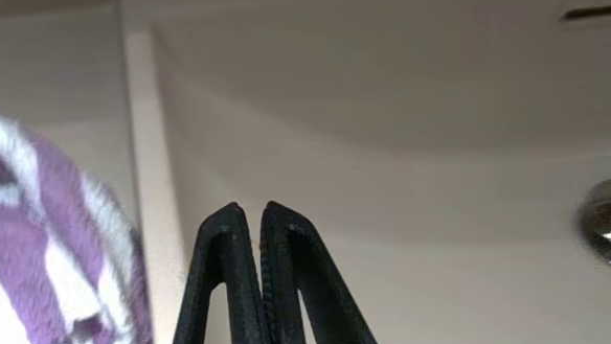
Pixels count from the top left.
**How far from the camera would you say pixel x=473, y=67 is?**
48.5 cm.

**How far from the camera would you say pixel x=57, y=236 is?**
25.5 cm.

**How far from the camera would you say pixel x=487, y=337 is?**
39.1 cm.

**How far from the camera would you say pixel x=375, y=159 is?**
48.6 cm.

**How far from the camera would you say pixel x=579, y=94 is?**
50.6 cm.

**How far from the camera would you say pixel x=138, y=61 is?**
38.4 cm.

